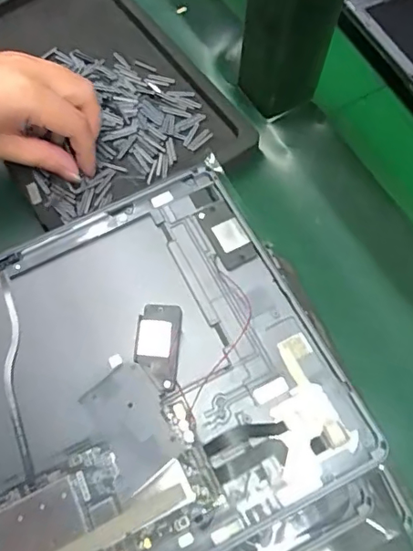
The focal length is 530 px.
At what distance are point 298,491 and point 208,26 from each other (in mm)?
353

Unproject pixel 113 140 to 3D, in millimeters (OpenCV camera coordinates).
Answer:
(-67, -97, 364)

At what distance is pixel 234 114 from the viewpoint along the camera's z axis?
36.3cm

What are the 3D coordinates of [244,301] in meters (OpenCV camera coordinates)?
(0.018, 0.012, 0.264)

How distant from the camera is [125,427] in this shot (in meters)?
0.24

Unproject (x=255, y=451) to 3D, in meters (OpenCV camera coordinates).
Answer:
(0.020, 0.073, 0.237)

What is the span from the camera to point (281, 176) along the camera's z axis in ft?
1.19

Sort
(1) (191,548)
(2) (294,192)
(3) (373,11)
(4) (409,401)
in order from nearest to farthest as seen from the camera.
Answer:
(1) (191,548)
(4) (409,401)
(2) (294,192)
(3) (373,11)

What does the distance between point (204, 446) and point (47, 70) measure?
0.23 meters

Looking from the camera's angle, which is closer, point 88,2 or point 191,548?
point 191,548

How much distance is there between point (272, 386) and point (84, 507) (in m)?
0.10

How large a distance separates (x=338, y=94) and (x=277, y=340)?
243 millimetres

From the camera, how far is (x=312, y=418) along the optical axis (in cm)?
24.2

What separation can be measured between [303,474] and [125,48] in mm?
327

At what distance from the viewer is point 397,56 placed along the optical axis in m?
0.38

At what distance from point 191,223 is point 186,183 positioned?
0.03 meters

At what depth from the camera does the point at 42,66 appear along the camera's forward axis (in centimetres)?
30.7

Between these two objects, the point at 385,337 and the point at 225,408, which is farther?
the point at 385,337

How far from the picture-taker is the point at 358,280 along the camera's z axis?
1.112 ft

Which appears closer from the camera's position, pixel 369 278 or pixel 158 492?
pixel 158 492

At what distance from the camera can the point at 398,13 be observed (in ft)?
1.31

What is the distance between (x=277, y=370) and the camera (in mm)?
252

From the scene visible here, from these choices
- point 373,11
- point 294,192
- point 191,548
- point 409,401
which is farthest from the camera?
point 373,11
